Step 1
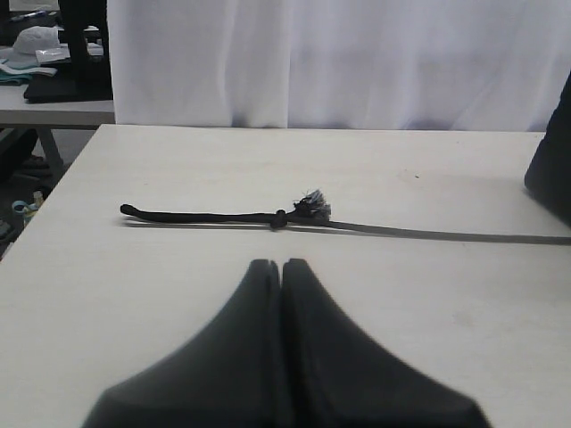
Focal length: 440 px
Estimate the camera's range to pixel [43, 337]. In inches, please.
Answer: 13.1 inches.
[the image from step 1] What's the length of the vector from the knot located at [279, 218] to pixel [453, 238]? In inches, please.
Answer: 7.2 inches.
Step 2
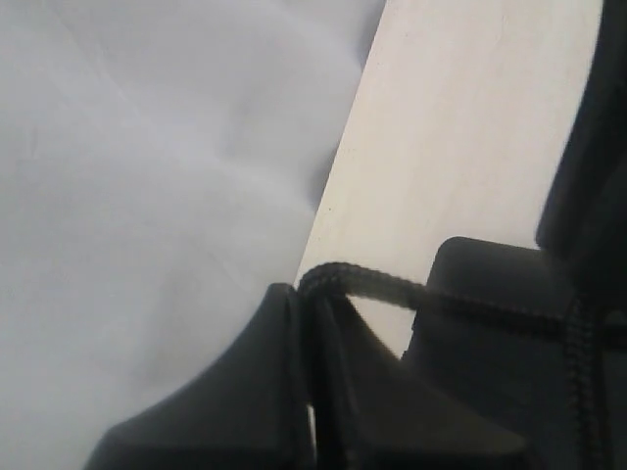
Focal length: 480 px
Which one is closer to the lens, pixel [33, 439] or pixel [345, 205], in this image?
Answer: Pixel [33, 439].
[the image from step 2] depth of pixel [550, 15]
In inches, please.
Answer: 14.5 inches.
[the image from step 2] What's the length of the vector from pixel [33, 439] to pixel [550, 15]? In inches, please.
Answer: 19.6 inches.
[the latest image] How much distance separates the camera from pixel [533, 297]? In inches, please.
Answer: 9.2 inches.
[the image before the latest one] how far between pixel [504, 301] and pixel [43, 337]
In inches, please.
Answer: 14.8 inches.
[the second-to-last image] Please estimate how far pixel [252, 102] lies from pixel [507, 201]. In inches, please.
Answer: 14.6 inches.
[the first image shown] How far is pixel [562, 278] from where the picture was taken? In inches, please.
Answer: 16.3 inches.
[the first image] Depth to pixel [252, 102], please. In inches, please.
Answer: 25.9 inches.
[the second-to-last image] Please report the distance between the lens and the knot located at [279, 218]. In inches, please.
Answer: 18.2 inches.
